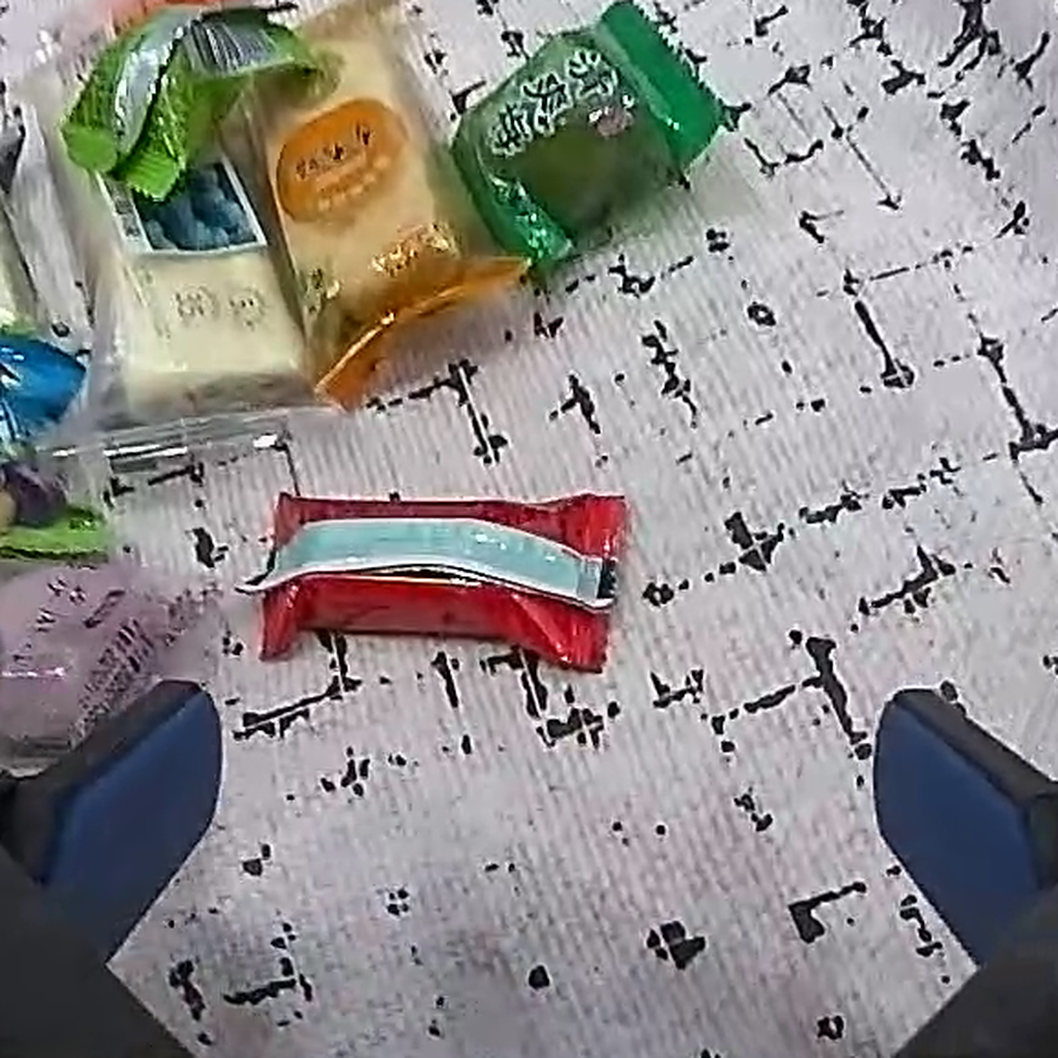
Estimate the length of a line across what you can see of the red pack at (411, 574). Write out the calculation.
Real size ≈ 6.4 cm
Edge pixels: (268, 569), (618, 583)
Apparent size = √((618 − 268)² + (583 − 569)²) = 350 px
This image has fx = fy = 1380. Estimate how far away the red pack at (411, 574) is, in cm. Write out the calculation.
Distance = focal length × real size ÷ apparent size = 1380 × 6.4 ÷ 350 = 25.2 cm
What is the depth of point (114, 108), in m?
0.280
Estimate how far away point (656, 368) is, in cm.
26.5
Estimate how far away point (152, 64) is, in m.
0.275
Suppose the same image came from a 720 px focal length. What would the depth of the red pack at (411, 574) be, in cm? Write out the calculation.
Distance = focal length × real size ÷ apparent size = 720 × 6.4 ÷ 350 = 13.2 cm
